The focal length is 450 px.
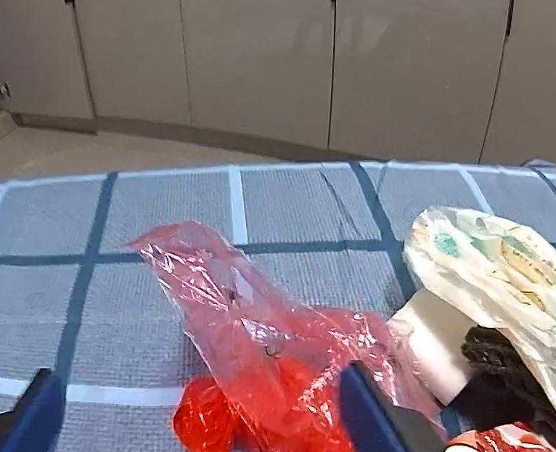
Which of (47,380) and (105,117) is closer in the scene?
(47,380)

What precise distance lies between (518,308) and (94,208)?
0.980 feet

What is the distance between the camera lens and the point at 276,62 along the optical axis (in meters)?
1.145

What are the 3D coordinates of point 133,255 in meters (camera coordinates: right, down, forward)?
(-0.098, 0.019, 0.293)

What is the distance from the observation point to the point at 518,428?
16.5 centimetres

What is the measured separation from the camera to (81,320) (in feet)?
0.808

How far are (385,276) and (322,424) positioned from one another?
14.1 centimetres

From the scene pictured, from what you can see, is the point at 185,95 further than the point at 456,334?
Yes

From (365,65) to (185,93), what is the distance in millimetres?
540

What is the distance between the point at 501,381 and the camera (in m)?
0.191

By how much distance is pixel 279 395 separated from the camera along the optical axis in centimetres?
15.8

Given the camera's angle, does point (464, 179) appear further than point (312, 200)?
Yes

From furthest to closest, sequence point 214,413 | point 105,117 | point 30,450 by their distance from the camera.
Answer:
point 105,117
point 214,413
point 30,450

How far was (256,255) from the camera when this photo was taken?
291 mm

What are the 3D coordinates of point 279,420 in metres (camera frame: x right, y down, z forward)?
(0.002, 0.071, 0.154)

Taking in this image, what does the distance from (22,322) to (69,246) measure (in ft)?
0.239

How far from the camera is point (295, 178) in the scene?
361mm

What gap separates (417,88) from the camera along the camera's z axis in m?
1.065

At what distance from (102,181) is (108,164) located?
3.483ft

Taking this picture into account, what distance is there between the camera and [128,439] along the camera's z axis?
19.1 centimetres

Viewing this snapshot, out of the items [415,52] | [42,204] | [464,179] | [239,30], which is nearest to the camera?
[42,204]

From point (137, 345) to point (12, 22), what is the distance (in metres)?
1.545

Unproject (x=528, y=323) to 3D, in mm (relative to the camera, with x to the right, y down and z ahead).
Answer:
(111, 39, 171)
